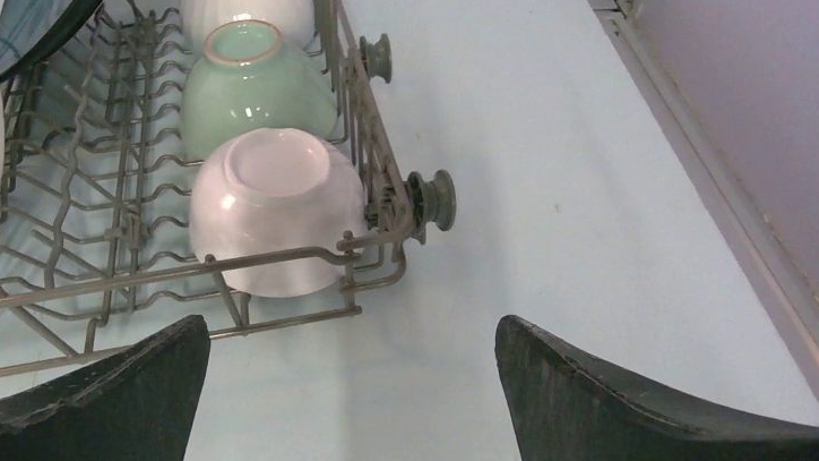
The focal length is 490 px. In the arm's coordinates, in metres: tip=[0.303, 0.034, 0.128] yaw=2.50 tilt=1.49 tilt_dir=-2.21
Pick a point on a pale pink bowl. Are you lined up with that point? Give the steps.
Pale pink bowl: pixel (275, 212)
Spot straight below the gripper: (357, 441)
Gap right in the image: about -0.041 m
Gap up in the image: about 0.100 m
Image right, in the arm's axes = (cos(yaw), sin(yaw)) = (cos(2.50), sin(2.50)) = (-0.801, 0.598)
Image up, in the arm's axes = (-sin(yaw), cos(yaw)) = (-0.598, -0.801)
Move = gap right * image right + gap up * image up = -0.041 * (-0.801, 0.598) + 0.100 * (-0.598, -0.801) = (-0.027, -0.105) m
New position = tip + move = (0.303, 0.034) + (-0.027, -0.105) = (0.276, -0.071) m
Distance to move = sqrt((-0.027)^2 + (-0.105)^2) = 0.108 m
Lined up (within 0.02 m)? 0.108 >= 0.02, so no
